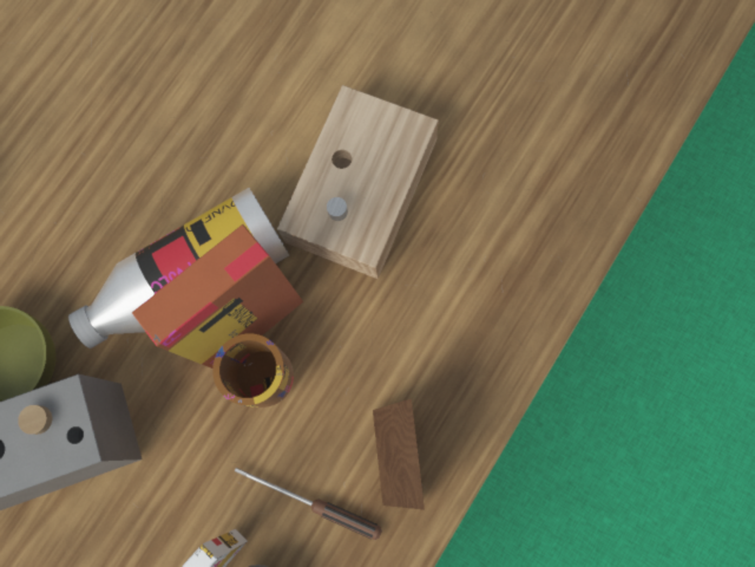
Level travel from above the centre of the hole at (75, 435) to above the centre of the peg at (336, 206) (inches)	9.4
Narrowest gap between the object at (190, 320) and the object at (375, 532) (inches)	3.0
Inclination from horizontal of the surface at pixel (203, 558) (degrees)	1
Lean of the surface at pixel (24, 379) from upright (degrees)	90
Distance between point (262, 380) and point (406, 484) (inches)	5.6
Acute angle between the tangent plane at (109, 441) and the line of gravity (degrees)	0
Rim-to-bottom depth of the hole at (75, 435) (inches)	0.7
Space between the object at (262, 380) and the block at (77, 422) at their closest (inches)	3.2
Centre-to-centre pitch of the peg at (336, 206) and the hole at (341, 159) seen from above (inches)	1.7
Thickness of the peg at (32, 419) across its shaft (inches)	0.8
